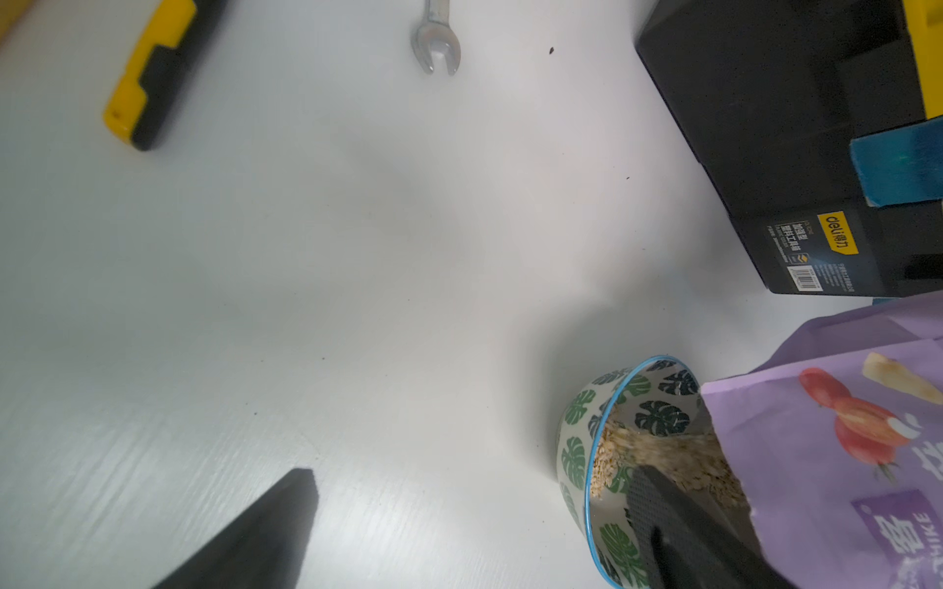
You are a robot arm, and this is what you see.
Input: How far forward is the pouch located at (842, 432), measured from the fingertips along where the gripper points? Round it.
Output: 4 centimetres.
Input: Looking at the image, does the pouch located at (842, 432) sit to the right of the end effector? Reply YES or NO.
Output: YES.
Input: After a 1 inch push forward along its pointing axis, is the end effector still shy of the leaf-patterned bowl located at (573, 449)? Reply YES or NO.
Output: YES.
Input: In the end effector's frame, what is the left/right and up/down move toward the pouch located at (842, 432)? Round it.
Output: Right 16 centimetres and down 2 centimetres.
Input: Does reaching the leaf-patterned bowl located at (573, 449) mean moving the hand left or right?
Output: Right.
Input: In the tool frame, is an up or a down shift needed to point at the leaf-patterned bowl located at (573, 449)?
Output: Down.
